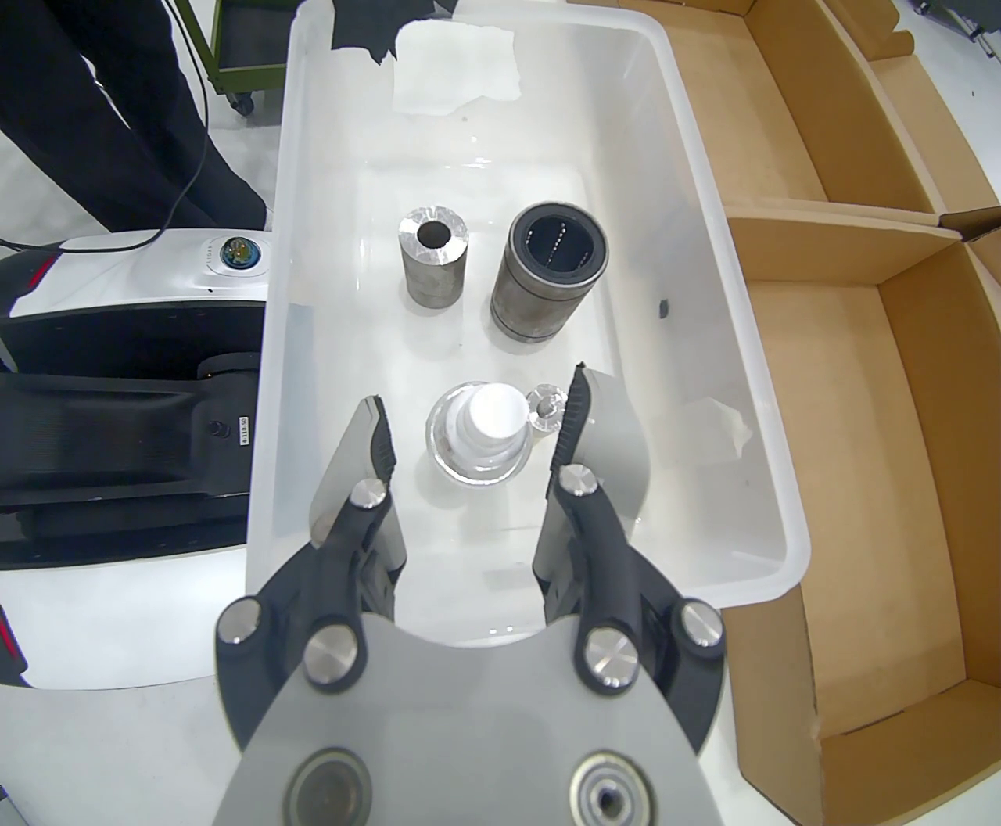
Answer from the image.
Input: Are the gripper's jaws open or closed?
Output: The gripper's jaws are open.
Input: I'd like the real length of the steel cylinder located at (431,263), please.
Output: 6.0 centimeters
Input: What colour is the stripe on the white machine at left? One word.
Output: Red
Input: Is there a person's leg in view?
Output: Yes, at the top left.
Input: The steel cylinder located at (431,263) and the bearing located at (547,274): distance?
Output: 6.4 centimeters
